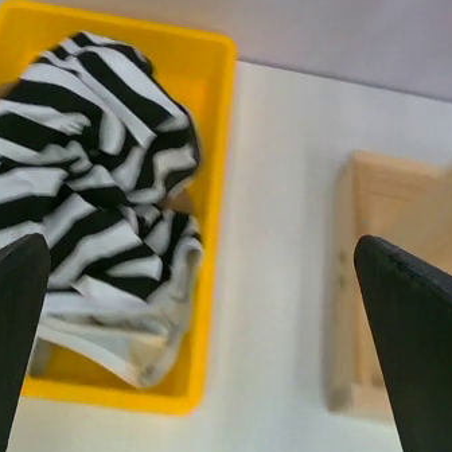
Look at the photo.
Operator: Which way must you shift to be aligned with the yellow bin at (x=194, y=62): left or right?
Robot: left
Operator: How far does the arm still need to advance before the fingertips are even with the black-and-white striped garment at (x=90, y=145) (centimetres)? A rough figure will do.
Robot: approx. 19 cm
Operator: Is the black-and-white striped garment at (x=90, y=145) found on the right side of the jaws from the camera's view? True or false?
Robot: false
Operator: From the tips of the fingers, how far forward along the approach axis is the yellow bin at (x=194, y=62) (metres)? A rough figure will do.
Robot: approx. 0.38 m
